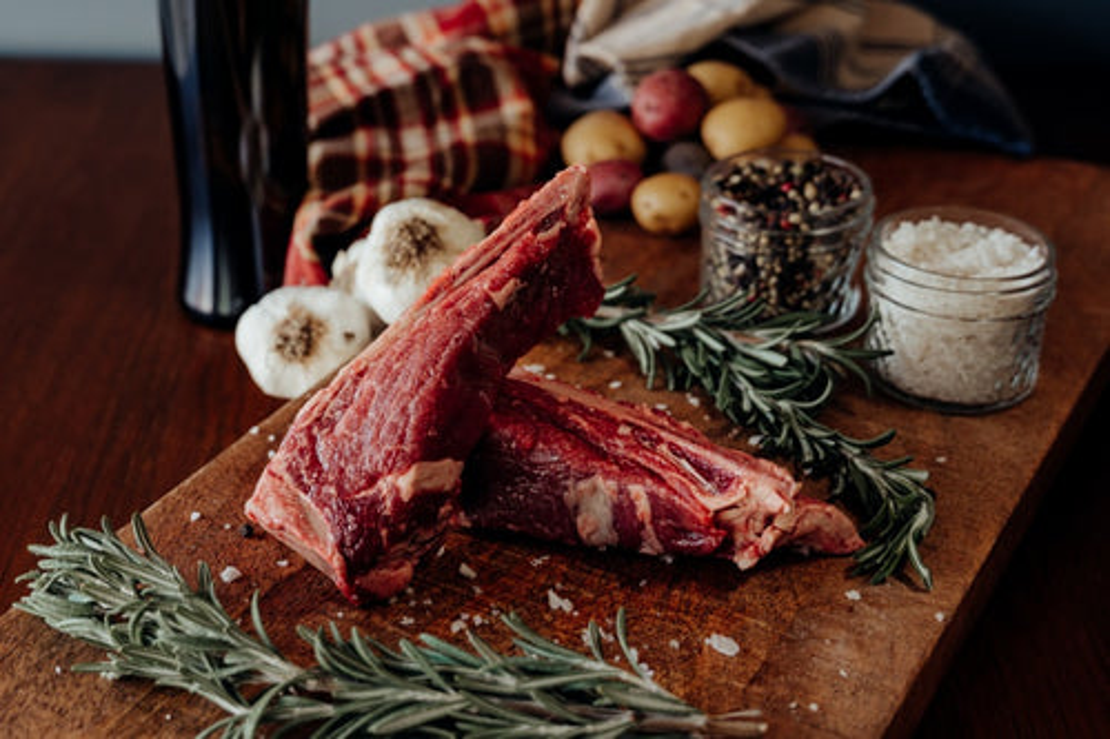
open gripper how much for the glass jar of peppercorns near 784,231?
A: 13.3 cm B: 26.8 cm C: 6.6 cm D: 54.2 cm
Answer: C
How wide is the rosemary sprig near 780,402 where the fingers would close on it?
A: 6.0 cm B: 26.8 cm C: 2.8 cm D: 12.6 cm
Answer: A
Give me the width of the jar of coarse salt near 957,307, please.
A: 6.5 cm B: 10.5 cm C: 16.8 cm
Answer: A
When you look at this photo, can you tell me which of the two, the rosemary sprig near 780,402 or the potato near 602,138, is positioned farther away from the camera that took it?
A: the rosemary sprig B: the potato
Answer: B
